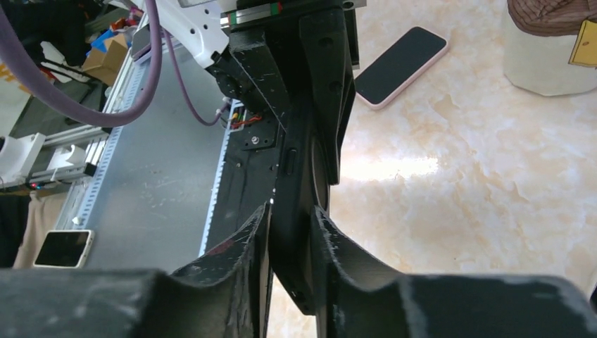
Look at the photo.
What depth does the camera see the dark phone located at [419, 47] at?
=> In this image, the depth of the dark phone located at [419, 47] is roughly 47.0 centimetres.
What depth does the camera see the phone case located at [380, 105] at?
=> In this image, the depth of the phone case located at [380, 105] is roughly 46.2 centimetres.
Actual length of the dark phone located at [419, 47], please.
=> The overall length of the dark phone located at [419, 47] works out to 14.7 centimetres.
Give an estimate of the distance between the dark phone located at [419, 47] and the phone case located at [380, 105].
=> The dark phone located at [419, 47] and the phone case located at [380, 105] sit about 11.3 centimetres from each other.
